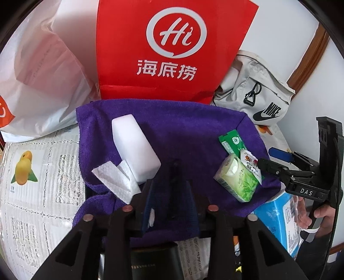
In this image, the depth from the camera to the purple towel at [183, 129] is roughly 24.1 centimetres.
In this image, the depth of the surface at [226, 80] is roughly 25.1 centimetres.
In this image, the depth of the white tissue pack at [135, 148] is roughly 14.2 centimetres.
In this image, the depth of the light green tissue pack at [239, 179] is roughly 19.0 centimetres.
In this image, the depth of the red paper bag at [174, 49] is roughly 15.2 centimetres.
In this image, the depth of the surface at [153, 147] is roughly 20.7 centimetres.
